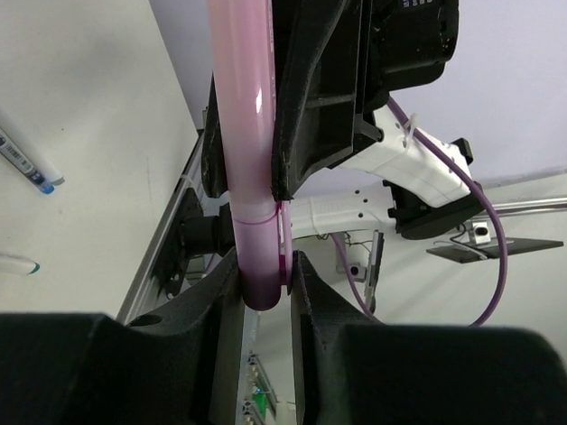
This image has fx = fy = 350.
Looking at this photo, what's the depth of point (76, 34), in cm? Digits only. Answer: 38.9
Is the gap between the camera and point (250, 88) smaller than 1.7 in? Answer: No.
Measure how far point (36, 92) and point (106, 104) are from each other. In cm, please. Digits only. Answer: 10.9
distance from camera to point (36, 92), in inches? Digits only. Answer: 12.8
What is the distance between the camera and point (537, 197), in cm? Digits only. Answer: 85.5
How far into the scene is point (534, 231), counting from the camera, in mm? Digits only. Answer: 1055
